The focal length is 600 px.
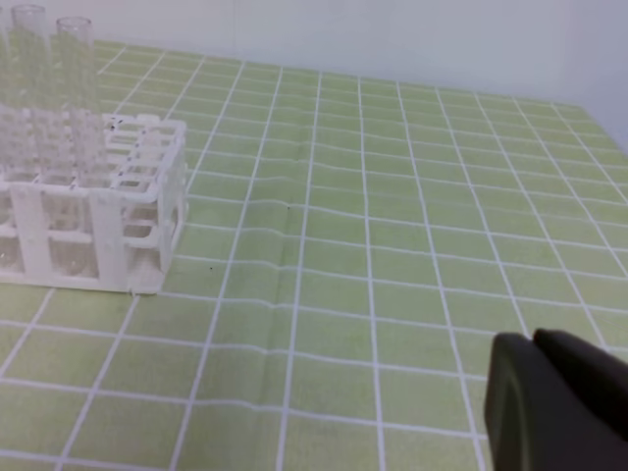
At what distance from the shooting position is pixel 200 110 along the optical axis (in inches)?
27.32

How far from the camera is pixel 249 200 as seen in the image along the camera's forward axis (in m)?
0.542

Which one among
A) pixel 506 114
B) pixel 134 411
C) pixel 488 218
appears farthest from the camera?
pixel 506 114

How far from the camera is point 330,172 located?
61.3 centimetres

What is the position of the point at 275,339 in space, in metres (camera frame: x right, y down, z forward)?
(-0.019, 0.057, 0.396)

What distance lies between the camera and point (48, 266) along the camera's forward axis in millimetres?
404

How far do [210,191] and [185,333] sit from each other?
190 mm

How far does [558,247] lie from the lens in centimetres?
54.6

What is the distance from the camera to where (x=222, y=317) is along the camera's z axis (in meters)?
0.407

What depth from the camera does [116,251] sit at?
15.67 inches

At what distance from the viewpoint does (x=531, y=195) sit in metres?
0.627

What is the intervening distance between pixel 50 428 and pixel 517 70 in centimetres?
80.0

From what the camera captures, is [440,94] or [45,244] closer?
[45,244]

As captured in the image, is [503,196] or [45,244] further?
[503,196]

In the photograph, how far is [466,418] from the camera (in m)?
0.363

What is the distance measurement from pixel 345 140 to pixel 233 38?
11.49 inches

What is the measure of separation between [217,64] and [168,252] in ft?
1.559

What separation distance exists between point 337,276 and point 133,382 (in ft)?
0.585

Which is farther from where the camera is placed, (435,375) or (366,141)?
(366,141)

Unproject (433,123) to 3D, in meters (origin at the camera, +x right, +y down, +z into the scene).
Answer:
(0.165, -0.165, 0.763)

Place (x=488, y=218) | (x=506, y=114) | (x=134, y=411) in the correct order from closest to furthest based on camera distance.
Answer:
(x=134, y=411) → (x=488, y=218) → (x=506, y=114)

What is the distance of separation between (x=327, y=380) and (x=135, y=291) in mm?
147

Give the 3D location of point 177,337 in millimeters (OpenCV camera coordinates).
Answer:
(-82, 54, 386)
